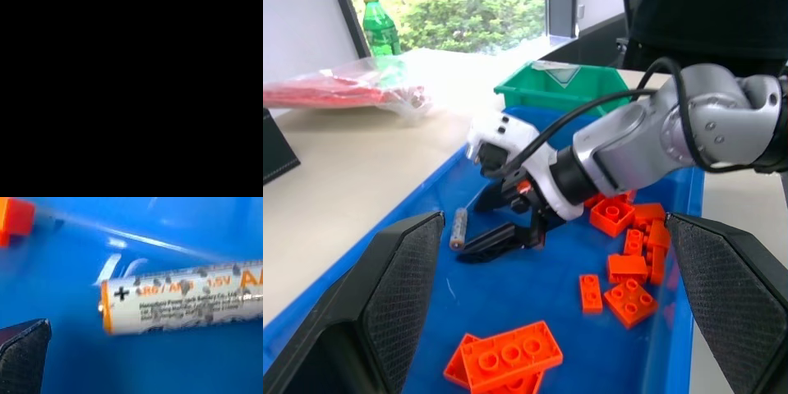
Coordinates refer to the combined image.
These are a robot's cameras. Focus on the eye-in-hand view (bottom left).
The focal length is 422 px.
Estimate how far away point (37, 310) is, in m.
0.113
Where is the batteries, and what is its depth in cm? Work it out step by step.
Location: (201, 296)
Opposite edges: (198, 267), (205, 324)
Apparent size = sqrt((205 - 198)^2 + (324 - 267)^2) = 57 px
Real size ≈ 1.4 cm
Depth = focal length * real size / apparent size = 422 * 1.4 / 57 = 10.4 cm
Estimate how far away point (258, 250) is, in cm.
10.5
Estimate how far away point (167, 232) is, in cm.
11.2
